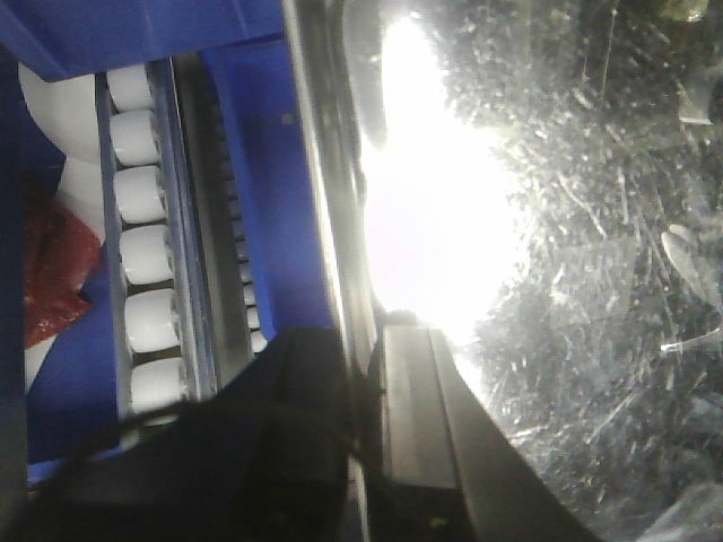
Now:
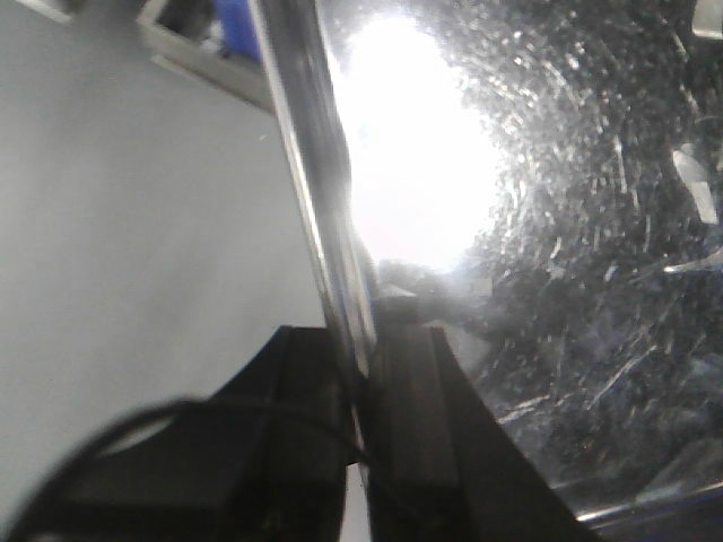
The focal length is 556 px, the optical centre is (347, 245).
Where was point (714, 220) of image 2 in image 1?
[685, 353]
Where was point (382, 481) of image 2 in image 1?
on the gripper
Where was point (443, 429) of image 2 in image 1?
on the gripper
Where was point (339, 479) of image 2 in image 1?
on the gripper
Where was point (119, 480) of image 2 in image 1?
on the gripper
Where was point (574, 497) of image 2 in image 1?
out of view
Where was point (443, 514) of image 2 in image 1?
on the gripper
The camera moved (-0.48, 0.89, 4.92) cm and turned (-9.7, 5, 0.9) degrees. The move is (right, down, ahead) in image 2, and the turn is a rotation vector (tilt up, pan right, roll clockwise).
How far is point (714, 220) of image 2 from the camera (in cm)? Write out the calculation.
Match in image 1: (685, 353)
Lens distortion: small
Without the rotation = (685, 353) rotated by (9.7, -5, -0.9) degrees = (618, 250)
Shift in x = 618 − 714 = -96 px
Pixels from centre = 618 − 347 = 271 px
Depth = (focal length × move right − pixels from centre × move ahead) ÷ shift = (556 × (-0.48) − 271 × 4.92) ÷ (-96) = (-266.88 − 1333.32) ÷ (-96) = -1600.2 ÷ (-96) = 16.7 cm
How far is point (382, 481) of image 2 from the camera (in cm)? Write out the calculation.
Match in image 1: it moves with the camera, so can't triangulate
Depth by eye ≈ 7.7 cm
